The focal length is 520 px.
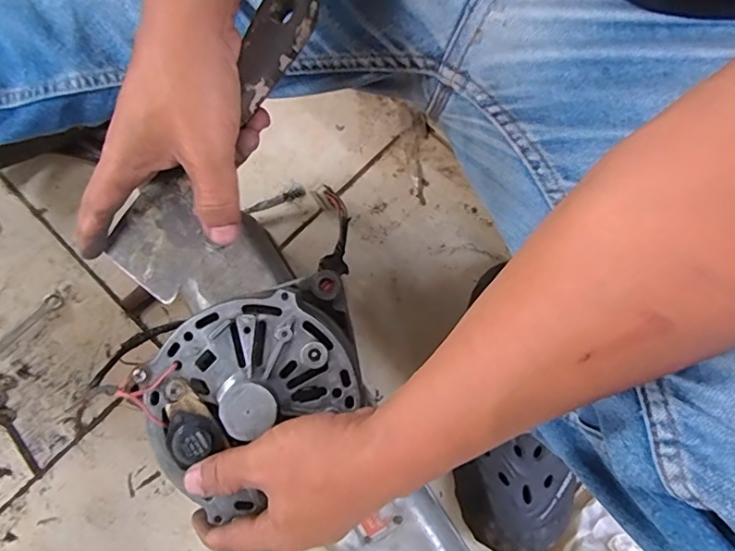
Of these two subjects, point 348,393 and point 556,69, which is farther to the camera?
point 348,393

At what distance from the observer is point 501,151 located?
0.33 m

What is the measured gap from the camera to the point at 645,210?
0.19 m

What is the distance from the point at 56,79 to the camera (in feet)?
1.21

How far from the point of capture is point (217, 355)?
324 millimetres

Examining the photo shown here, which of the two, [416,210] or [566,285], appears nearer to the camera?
[566,285]

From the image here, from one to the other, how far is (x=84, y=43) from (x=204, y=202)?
0.608 ft

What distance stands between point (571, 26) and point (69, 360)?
554 mm

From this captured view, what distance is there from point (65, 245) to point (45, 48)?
11.26 inches

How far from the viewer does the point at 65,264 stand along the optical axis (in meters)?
0.57

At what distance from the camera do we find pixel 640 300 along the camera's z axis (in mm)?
187

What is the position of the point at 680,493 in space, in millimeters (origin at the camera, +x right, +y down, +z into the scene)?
(116, 81, 200)

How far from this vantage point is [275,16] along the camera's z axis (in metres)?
0.29

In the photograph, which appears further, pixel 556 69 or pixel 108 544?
pixel 108 544

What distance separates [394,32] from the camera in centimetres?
32.2

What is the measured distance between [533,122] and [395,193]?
1.077ft

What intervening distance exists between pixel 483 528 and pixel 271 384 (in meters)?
0.29

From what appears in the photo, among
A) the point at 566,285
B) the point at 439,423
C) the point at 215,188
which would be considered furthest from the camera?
the point at 215,188

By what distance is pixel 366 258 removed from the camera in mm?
599

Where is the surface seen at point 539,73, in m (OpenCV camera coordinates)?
(0.097, -0.114, 0.298)

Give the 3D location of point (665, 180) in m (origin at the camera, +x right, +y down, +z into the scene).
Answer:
(0.104, -0.033, 0.188)

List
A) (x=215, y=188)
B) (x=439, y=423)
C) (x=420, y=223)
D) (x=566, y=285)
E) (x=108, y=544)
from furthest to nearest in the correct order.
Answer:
(x=420, y=223) → (x=108, y=544) → (x=215, y=188) → (x=439, y=423) → (x=566, y=285)

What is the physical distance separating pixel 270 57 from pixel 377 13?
82 millimetres
